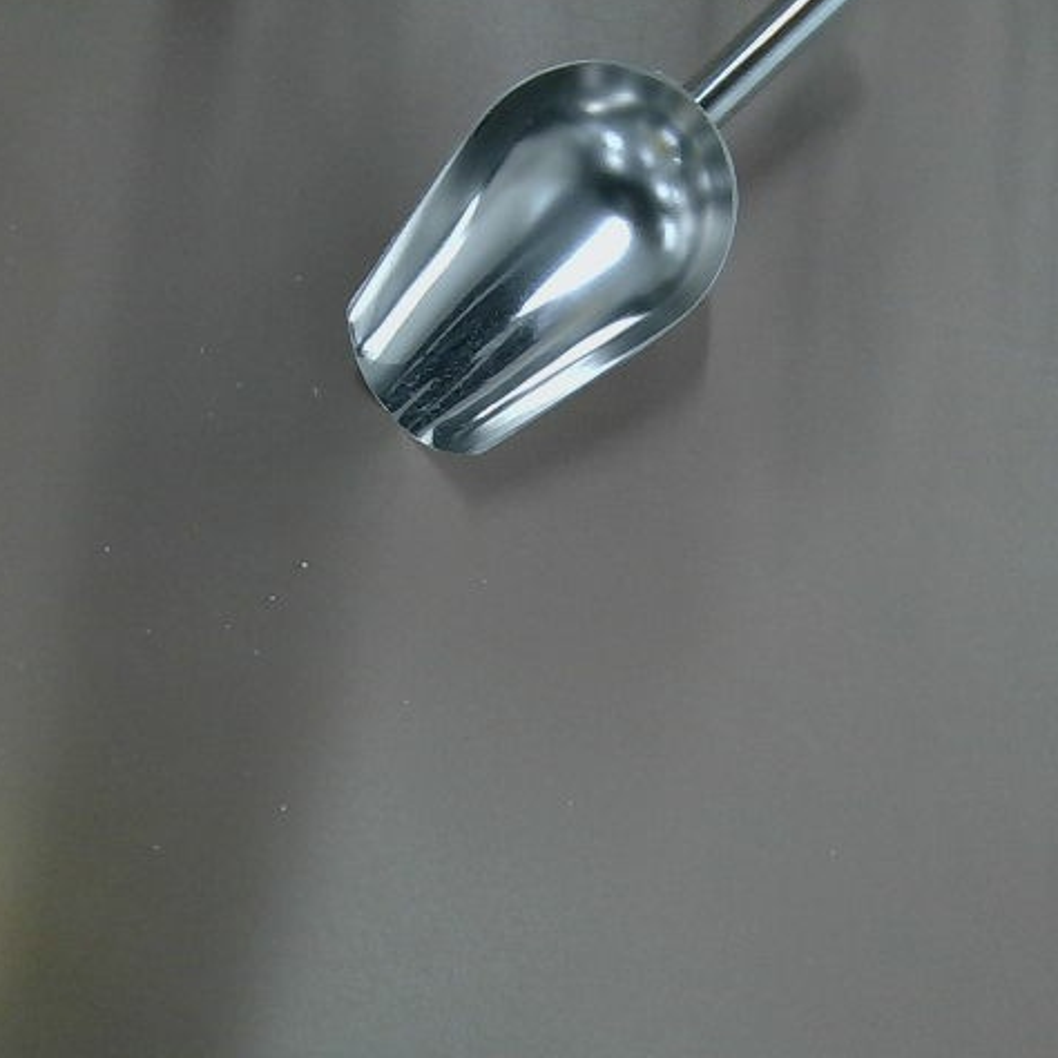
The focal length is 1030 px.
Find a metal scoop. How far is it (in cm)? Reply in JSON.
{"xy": [536, 266], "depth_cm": 35.8}
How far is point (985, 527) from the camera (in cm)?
38.4
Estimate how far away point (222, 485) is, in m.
0.37
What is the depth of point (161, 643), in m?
0.37
